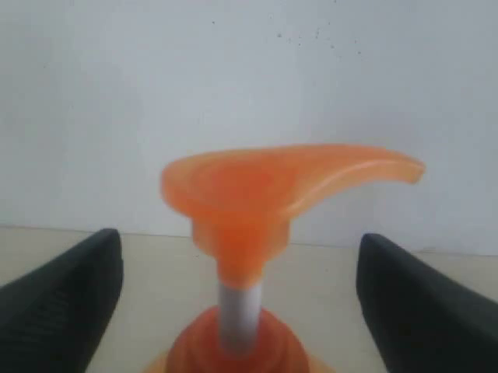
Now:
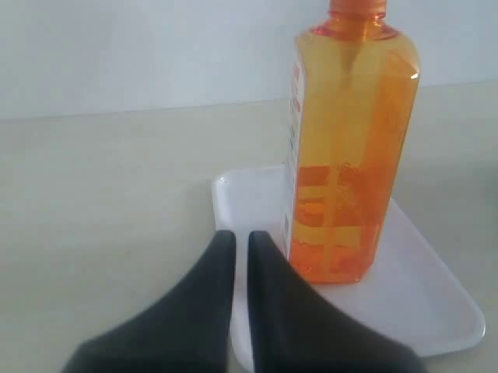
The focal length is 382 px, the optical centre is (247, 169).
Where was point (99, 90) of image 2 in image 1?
[76, 208]
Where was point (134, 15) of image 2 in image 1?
[120, 135]
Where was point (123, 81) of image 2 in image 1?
[104, 202]
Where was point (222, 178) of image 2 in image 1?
out of view
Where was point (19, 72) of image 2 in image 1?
out of view
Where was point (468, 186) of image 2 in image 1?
out of view
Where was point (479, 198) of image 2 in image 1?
out of view
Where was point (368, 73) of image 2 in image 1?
out of view
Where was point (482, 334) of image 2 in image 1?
out of view
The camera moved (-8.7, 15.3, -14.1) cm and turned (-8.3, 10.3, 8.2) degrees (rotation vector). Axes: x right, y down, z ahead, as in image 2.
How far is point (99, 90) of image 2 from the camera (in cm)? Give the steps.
In image 1: (76, 208)
Lens distortion: small
Corrected for the turn = (76, 208) rotated by (8.3, -10.3, -8.2) degrees = (-8, 185)
Disparity in x = -8 - 99 = -107 px
Pixels from centre = -8 - 247 = -255 px
Depth = (focal length · move right - pixels from centre · move ahead) / disparity = (382 · (-8.7) - (-255) · (-14.1)) / (-107) = (-3323.4 - 3595.5) / (-107) = -6918.9 / (-107) = 64.7 cm
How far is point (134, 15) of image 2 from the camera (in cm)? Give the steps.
In image 1: (120, 135)
Lens distortion: small
Corrected for the turn = (120, 135) rotated by (8.3, -10.3, -8.2) degrees = (26, 99)
Disparity in x = 26 - 134 = -108 px
Pixels from centre = 26 - 247 = -221 px
Depth = (focal length · move right - pixels from centre · move ahead) / disparity = (382 · (-8.7) - (-221) · (-14.1)) / (-108) = (-3323.4 - 3116.1) / (-108) = -6439.5 / (-108) = 59.6 cm
